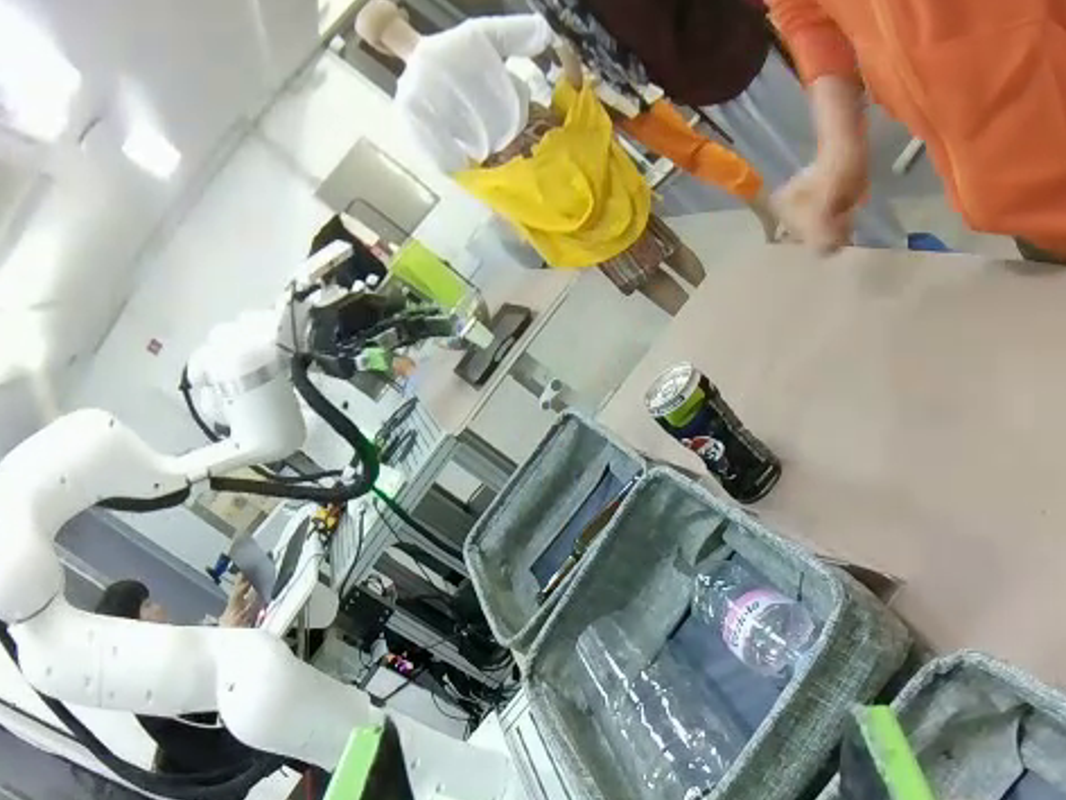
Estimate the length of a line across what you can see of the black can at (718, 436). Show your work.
True size: about 14.2 cm
Endpoints: (659, 377), (771, 489)
Apparent size = sqrt((771 - 659)^2 + (489 - 377)^2) = 158 px
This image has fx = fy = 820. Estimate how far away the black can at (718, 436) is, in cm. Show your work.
Distance = focal length * true size / apparent size = 820 * 14.2 / 158 = 73.7 cm
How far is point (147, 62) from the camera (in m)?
2.732
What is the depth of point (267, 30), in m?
3.733
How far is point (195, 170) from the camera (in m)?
4.197
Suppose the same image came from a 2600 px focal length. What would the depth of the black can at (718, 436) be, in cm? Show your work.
Distance = focal length * true size / apparent size = 2600 * 14.2 / 158 = 233.7 cm
